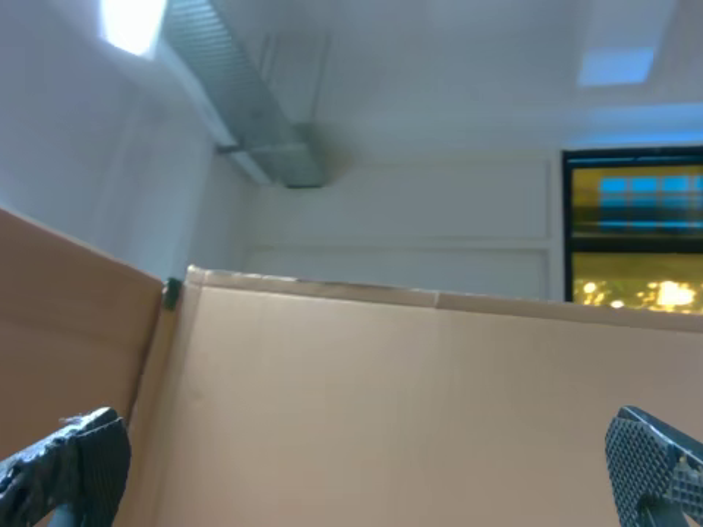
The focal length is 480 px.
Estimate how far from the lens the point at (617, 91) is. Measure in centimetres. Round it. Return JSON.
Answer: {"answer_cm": 232}
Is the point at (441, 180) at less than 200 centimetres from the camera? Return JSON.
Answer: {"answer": false}
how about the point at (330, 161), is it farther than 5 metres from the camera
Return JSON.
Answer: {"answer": false}
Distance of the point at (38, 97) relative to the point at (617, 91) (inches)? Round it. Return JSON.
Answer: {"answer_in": 110}
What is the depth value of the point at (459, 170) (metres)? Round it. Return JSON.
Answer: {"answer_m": 2.78}
